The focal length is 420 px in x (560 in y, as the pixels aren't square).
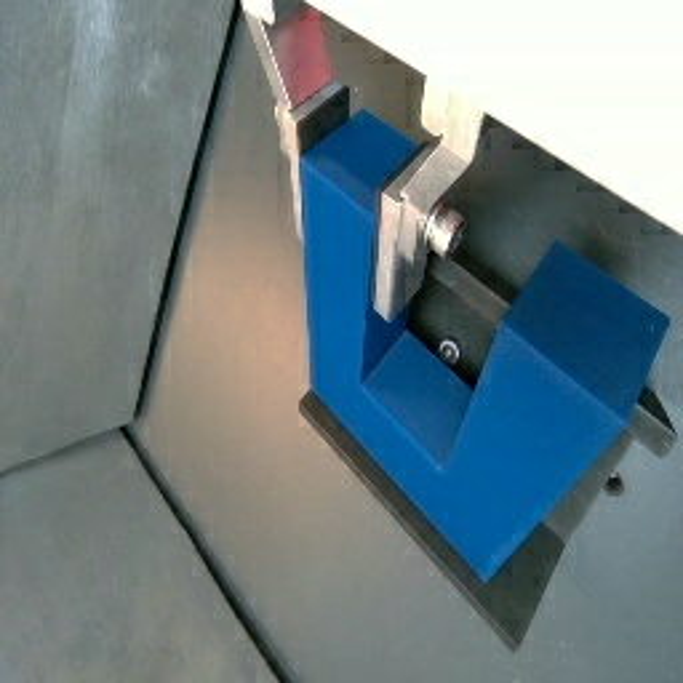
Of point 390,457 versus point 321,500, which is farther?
point 321,500

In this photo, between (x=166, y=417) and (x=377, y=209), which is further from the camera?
(x=166, y=417)

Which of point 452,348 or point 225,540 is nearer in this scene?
point 452,348

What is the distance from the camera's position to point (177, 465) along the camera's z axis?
323mm

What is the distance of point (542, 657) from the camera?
188 mm

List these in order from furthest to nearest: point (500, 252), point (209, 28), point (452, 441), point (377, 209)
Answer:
point (209, 28) > point (500, 252) > point (452, 441) > point (377, 209)

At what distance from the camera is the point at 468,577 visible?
0.552ft

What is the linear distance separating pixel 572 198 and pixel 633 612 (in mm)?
129

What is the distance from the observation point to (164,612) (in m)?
0.291

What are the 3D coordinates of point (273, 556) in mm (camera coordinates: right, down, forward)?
(-40, 107, 274)

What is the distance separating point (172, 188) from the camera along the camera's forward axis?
0.922 feet

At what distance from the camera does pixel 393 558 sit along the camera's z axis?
22.6 centimetres

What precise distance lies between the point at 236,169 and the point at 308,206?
0.150m

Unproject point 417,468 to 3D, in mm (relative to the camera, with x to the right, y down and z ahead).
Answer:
(33, 38, 165)

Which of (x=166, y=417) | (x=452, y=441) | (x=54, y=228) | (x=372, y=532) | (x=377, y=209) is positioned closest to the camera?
(x=377, y=209)

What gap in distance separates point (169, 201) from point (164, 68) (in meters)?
0.062

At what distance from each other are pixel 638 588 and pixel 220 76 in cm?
30.2

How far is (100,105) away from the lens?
0.850ft

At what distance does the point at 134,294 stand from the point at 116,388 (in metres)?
0.063

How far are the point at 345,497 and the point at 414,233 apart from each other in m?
0.158

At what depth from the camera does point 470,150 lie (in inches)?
4.02

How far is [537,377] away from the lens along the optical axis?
9.9 centimetres

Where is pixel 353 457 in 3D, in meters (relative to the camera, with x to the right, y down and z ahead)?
(0.009, 0.040, 0.192)
